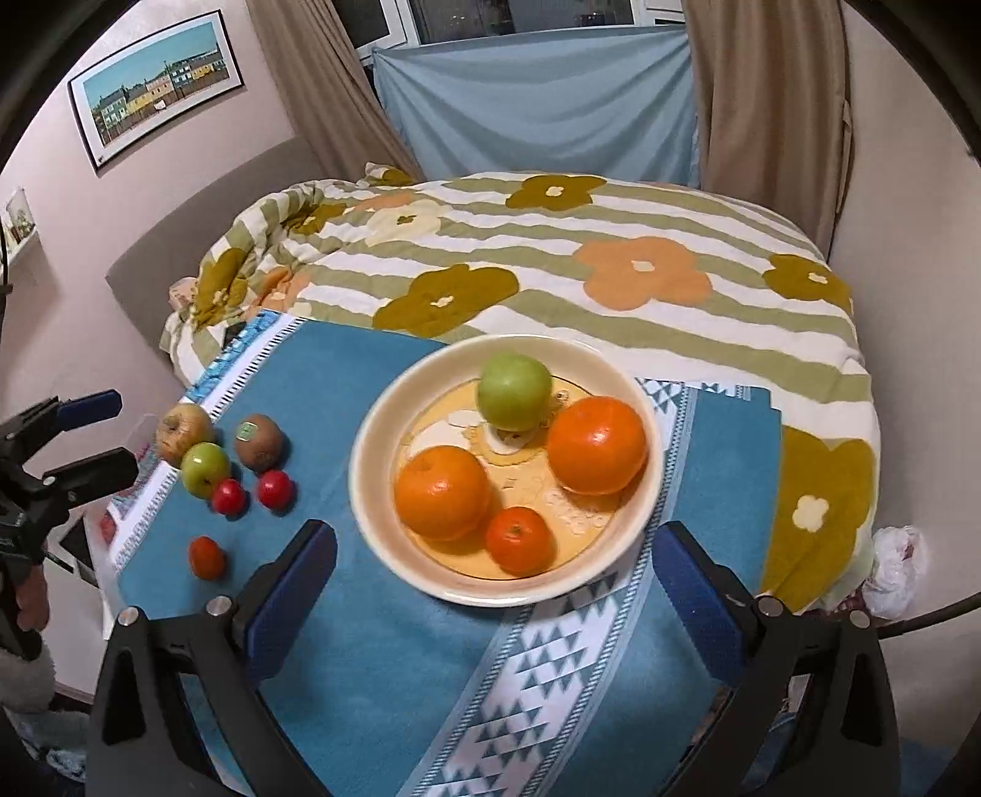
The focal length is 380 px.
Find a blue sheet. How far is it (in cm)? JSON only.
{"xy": [540, 105], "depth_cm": 103.6}
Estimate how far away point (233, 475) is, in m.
0.302
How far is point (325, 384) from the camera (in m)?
0.353
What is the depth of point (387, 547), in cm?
20.0
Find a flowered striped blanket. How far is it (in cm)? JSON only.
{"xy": [614, 295], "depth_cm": 63.4}
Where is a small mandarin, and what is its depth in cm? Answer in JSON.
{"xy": [520, 541], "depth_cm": 19.0}
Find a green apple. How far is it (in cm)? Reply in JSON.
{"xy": [514, 393], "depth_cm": 23.3}
